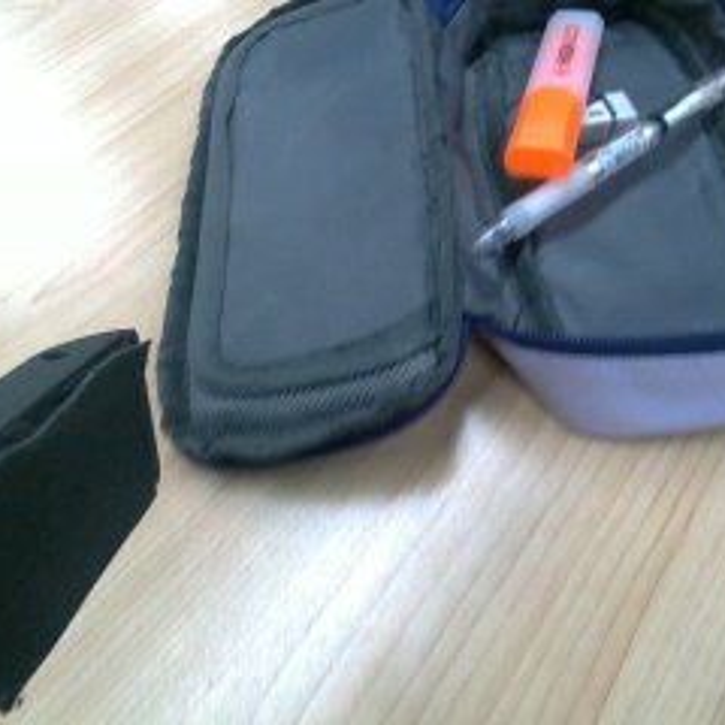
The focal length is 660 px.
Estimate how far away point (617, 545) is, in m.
0.19
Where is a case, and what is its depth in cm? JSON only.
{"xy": [660, 309], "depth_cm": 22.4}
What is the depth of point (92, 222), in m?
0.26
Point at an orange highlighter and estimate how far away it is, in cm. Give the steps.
Pixel: (554, 107)
Edges: (528, 89), (584, 101)
Size in the image = sqrt((584 - 528)^2 + (101 - 89)^2) = 57 px
Physical size: about 2.2 cm
Depth = focal length * physical size / size in the image = 660 * 2.2 / 57 = 25.5 cm
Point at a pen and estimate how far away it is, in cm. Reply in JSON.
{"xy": [530, 209], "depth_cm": 23.1}
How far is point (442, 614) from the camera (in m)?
0.18
